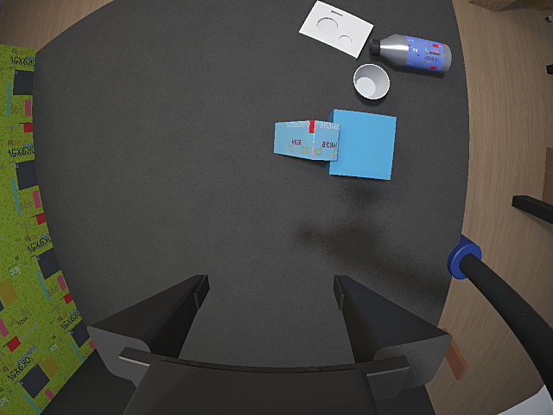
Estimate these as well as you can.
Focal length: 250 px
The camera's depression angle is 73 deg.
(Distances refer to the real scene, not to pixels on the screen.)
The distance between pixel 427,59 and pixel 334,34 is 0.165 m.
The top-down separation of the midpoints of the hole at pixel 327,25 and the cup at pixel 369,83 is 0.131 m.
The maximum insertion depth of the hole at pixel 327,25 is 0.006 m.
